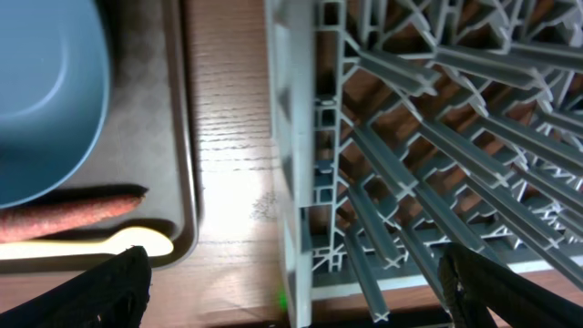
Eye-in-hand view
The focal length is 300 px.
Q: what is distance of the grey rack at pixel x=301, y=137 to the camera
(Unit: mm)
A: 123 mm
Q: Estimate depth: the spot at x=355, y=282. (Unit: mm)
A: 287 mm
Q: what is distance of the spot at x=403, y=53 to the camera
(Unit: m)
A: 0.198 m
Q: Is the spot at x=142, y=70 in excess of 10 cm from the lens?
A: yes
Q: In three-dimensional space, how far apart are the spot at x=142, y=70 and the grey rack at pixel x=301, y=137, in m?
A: 0.136 m
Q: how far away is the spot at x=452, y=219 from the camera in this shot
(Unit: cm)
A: 20.7 cm
